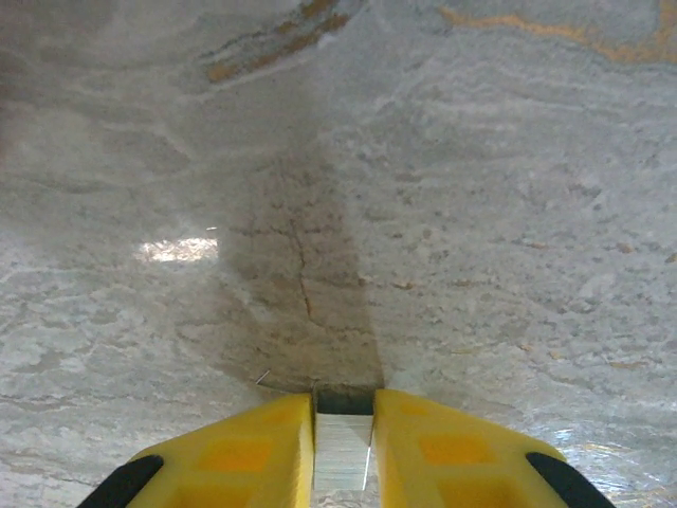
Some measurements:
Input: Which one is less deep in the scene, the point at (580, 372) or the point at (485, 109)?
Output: the point at (485, 109)
